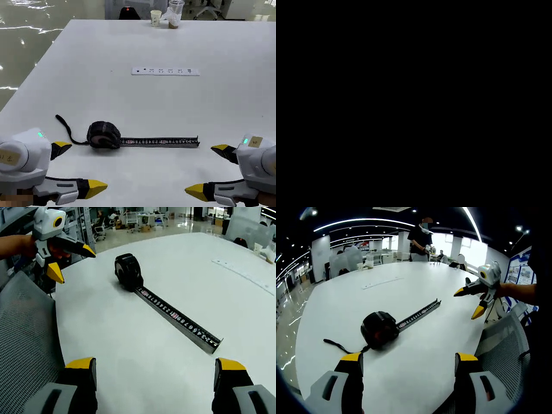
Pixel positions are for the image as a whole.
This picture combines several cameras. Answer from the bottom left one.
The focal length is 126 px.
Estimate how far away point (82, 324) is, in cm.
23.4
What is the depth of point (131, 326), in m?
0.237
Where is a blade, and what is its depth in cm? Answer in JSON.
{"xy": [179, 320], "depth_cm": 23.5}
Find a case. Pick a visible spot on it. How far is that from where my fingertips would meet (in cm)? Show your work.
Where the fingertips would meet: at (160, 355), depth ≈ 12.5 cm
Case: at (127, 271), depth ≈ 29.1 cm
Forward = object depth - fingertip depth = 29.1 - 12.5 = 16.6 cm
Right of the fingertips ≈ -7.3 cm
Down from the fingertips ≈ -12.5 cm
Straight-line distance = √(forward² + right² + down²) = √(16.6² + (-7.3)² + (-12.5)²) = 22.0 cm
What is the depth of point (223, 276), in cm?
39.0
